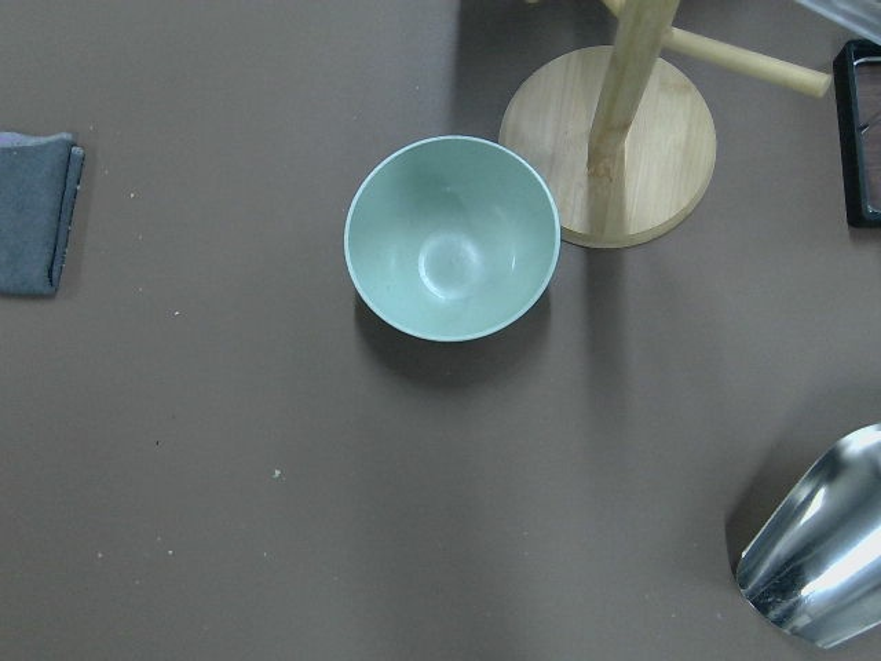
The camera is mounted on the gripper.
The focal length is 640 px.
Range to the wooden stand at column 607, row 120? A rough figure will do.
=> 0.40 m
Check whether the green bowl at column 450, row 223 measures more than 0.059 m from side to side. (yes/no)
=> yes
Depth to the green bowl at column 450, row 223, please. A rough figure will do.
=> 0.45 m
